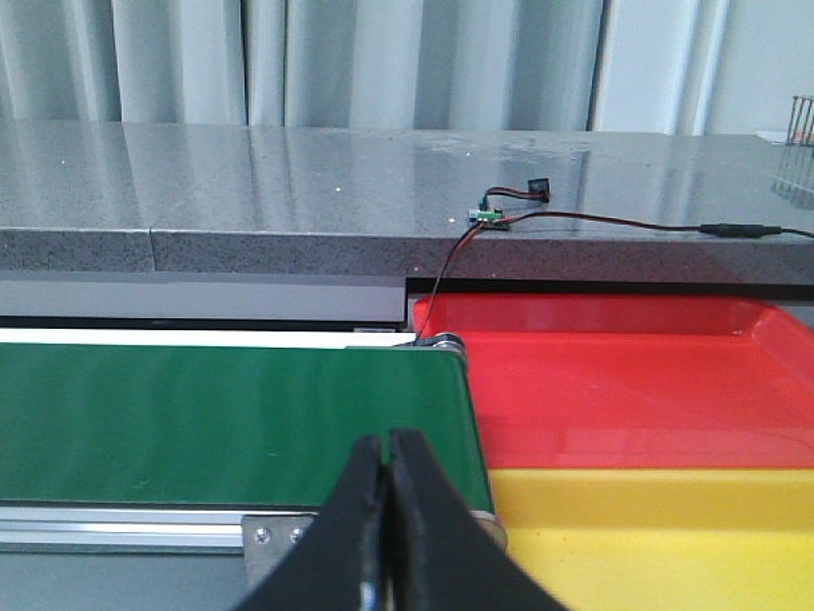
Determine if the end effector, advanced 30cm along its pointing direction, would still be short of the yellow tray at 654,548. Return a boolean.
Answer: false
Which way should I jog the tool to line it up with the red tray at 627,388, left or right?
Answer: It's right for the red tray at 627,388.
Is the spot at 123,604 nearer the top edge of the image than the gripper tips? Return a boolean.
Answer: False.
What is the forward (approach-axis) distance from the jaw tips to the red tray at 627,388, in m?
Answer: 0.365m more.
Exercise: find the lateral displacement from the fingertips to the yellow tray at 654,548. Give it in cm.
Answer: 14.2cm to the right, more or less.
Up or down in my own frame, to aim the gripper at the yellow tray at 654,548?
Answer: It's down in the gripper's frame.
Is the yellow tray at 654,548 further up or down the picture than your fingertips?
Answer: In the picture, the yellow tray at 654,548 appears further down.
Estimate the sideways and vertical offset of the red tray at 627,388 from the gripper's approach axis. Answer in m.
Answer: Go 0.186m to the right and 0.171m down.
